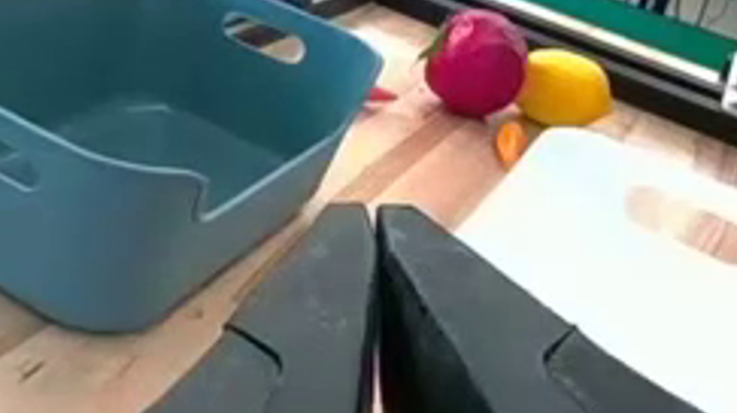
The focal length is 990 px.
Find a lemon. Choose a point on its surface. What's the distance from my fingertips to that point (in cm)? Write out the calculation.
Where the fingertips would meet: at (383, 257), depth ≈ 11.0 cm
Lemon: at (565, 92), depth ≈ 64.5 cm
Ahead = object depth − fingertip depth = 64.5 − 11.0 = 53.5 cm
Right of the fingertips ≈ 16.9 cm
Down from the fingertips ≈ -1.4 cm
Total distance = √(ahead² + right² + down²) = √(53.5² + 16.9² + (-1.4)²) = 56.1 cm
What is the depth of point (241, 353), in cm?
6.9
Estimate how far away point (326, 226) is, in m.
0.099
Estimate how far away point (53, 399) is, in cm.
32.2
